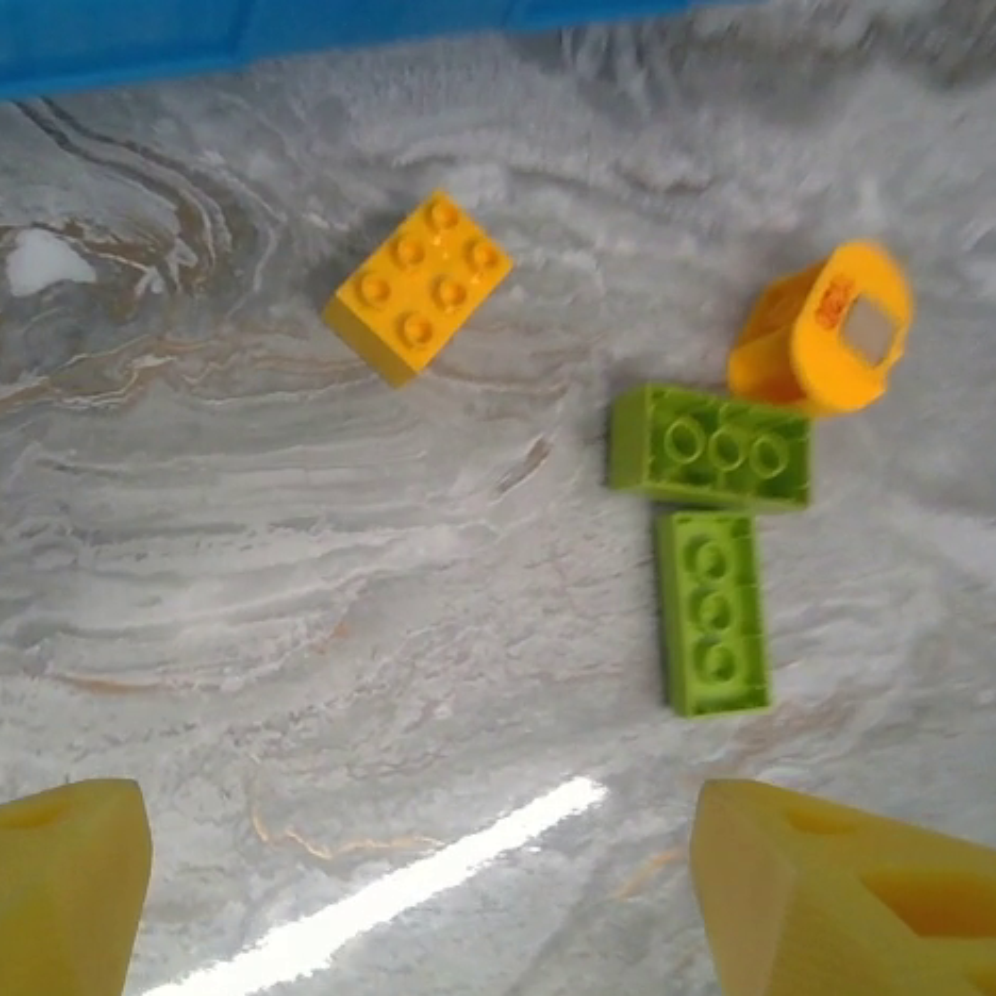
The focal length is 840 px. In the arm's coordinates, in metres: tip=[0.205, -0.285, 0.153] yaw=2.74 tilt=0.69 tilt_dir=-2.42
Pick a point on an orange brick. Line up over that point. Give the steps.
Orange brick: pixel (420, 284)
Going straight down, the gripper lands at: (244, 726)
Gap right in the image ≈ 0.043 m
Gap up in the image ≈ 0.122 m
Image right, in the arm's axes = (cos(yaw), sin(yaw)) = (cos(2.74), sin(2.74)) = (-0.920, 0.391)
Image up, in the arm's axes = (-sin(yaw), cos(yaw)) = (-0.391, -0.920)
Move = gap right × image right + gap up × image up = 0.043 × (-0.920, 0.391) + 0.122 × (-0.391, -0.920) = (-0.087, -0.095) m
New position = tip + move = (0.205, -0.285) + (-0.087, -0.095) = (0.118, -0.380) m
Distance to move = √((-0.087)² + (-0.095)²) = 0.129 m
Lined up before moving (within 0.02 m)? 0.129 ≥ 0.02, so no
